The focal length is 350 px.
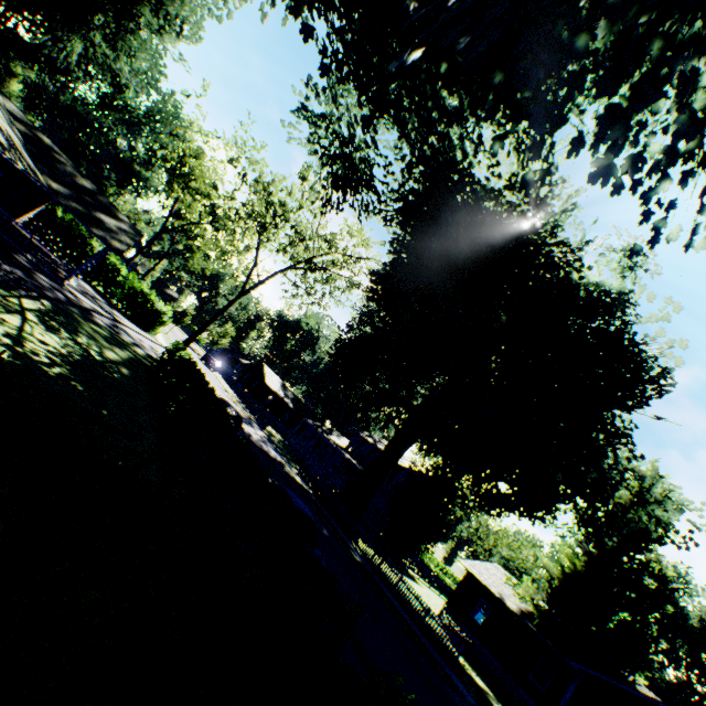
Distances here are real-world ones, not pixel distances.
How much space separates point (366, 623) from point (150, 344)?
25.8 meters

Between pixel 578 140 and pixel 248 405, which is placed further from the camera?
pixel 248 405

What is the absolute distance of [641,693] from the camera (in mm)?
17312

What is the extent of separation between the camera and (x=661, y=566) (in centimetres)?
3291

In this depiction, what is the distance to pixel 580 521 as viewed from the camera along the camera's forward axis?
85.8 ft

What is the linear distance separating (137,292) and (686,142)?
37.9m

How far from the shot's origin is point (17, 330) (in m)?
11.0

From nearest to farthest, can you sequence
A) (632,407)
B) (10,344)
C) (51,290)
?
1. (10,344)
2. (51,290)
3. (632,407)

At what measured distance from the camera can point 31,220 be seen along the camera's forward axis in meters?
26.9

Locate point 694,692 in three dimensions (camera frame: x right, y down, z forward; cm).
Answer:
(6136, 6096, 6344)

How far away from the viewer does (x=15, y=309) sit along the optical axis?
12328 mm

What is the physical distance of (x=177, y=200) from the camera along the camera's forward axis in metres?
44.7

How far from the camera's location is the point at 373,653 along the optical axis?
11.9 meters

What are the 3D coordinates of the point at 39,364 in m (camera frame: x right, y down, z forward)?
(-9.06, 0.33, 10.20)

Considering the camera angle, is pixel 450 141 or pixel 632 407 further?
pixel 632 407

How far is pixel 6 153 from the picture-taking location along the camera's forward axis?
485 inches

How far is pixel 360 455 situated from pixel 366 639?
35101mm

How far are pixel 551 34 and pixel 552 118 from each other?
146 cm

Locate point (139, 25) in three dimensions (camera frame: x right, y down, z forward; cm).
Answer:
(-1274, -1952, 2106)

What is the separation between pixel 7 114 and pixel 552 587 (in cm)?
4659

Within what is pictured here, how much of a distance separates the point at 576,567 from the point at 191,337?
131 ft

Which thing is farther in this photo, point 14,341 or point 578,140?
point 14,341

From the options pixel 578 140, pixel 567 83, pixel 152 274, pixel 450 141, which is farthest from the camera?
pixel 152 274
